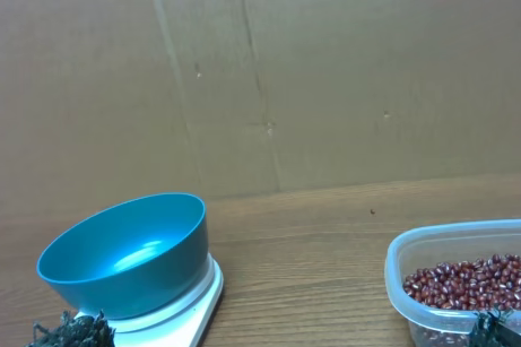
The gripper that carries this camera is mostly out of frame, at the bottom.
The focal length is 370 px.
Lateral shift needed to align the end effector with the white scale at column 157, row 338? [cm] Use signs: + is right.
-12.6
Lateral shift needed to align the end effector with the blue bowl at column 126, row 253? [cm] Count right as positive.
-20.3
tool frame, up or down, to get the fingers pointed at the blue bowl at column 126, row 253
down
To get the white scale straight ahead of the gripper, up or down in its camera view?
down
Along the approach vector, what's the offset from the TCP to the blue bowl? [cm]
30.3
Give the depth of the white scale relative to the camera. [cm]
34.0
